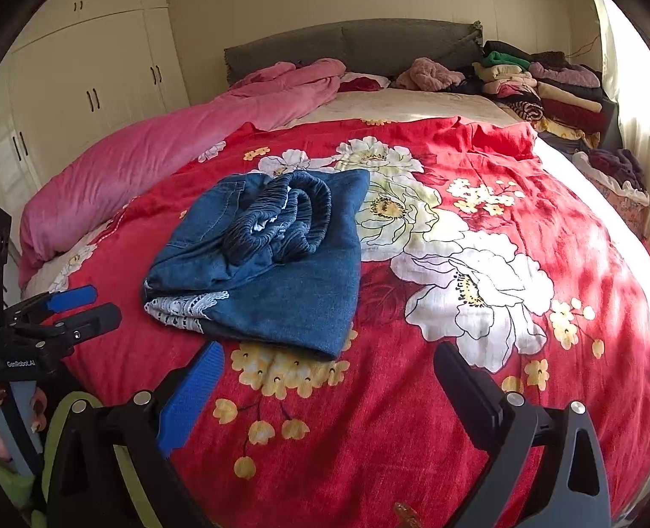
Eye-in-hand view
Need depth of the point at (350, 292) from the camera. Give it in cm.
18.3 cm
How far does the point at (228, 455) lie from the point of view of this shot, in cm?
12.4 cm
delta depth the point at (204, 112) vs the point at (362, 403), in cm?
46.1 cm
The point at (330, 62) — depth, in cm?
132.0 cm
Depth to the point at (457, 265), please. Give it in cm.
19.6 cm
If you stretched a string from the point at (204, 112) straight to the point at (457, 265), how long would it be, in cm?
74.6 cm
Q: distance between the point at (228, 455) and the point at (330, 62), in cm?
185.8 cm
